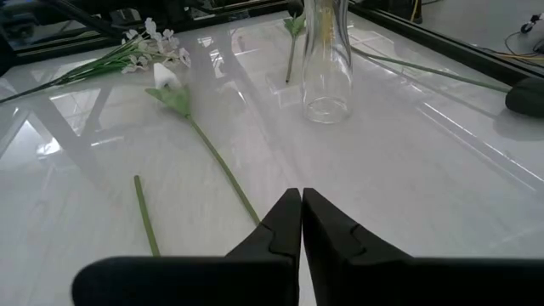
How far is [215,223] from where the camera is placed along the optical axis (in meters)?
0.221

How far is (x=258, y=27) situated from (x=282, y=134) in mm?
391

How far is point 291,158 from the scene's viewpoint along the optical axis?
27.0 centimetres

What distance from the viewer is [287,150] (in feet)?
0.917

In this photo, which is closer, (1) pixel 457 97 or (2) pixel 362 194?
(2) pixel 362 194

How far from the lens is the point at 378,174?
0.795 feet

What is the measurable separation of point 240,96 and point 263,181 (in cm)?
16.5

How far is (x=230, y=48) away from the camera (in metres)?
0.514

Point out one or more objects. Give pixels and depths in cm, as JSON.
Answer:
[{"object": "bare stem", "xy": [146, 229], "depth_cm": 22.2}]

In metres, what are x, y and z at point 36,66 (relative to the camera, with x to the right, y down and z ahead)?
(-0.496, -0.181, 0.560)

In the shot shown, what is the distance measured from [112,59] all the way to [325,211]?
20.97 inches

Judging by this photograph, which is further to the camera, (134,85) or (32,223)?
(134,85)

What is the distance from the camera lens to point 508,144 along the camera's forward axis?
25.2cm

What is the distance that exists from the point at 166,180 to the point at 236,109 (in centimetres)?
13.2

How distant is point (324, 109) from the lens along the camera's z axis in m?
0.305

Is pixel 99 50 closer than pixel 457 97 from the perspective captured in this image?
No

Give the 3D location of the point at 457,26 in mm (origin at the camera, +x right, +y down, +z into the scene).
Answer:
(1875, -1316, 2799)

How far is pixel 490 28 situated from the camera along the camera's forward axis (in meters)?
2.646
